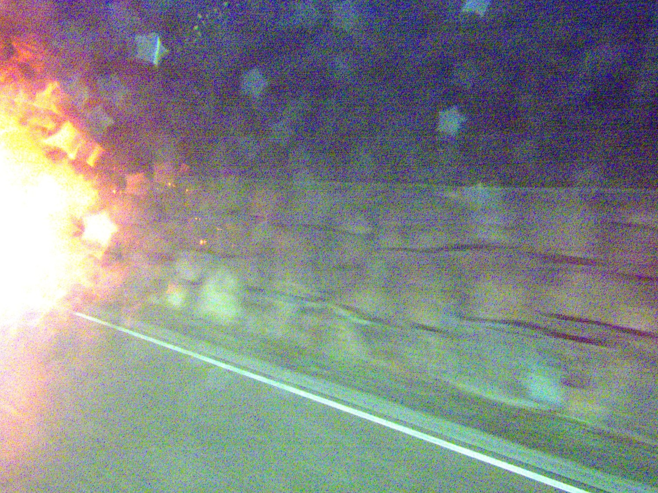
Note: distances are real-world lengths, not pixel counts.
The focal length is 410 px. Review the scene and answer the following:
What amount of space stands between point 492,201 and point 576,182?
13.4ft

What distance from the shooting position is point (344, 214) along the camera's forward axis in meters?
6.17

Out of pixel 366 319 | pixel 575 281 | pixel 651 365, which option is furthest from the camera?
pixel 366 319

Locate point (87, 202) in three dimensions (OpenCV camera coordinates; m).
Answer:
(-5.61, -0.98, 9.31)

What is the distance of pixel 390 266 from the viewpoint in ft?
18.5

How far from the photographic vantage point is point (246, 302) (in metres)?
6.67

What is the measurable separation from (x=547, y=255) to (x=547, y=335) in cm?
88

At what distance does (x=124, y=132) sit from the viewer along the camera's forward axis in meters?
14.4

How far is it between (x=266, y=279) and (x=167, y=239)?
2.55 metres

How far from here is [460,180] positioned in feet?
29.2

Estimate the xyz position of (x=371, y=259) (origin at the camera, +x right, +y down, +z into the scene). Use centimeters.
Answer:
(61, 18, 589)

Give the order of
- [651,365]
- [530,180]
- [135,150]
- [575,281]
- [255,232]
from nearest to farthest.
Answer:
[651,365] < [575,281] < [255,232] < [530,180] < [135,150]

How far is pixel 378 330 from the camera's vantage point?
562 centimetres

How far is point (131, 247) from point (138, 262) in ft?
1.40

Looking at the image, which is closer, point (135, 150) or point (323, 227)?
point (323, 227)

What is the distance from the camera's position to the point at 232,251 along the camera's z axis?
6.99 metres

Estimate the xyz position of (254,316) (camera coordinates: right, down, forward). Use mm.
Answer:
(-1212, 1106, 6566)

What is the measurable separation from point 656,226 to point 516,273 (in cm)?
142

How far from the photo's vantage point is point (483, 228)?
5.17 meters

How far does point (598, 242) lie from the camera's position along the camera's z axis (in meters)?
4.56

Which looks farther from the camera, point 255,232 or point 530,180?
point 530,180

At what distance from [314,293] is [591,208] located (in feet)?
12.0
